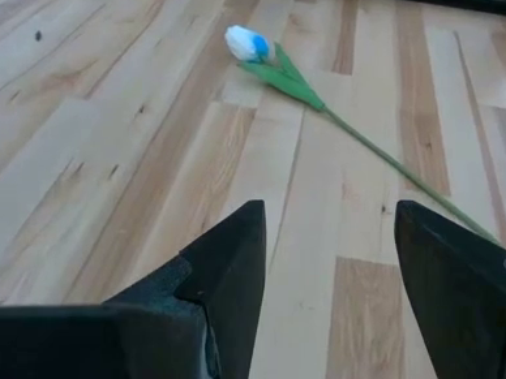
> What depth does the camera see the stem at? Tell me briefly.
About 0.402 metres.
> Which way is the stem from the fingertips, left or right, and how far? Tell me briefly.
From here, 0.032 metres to the right.
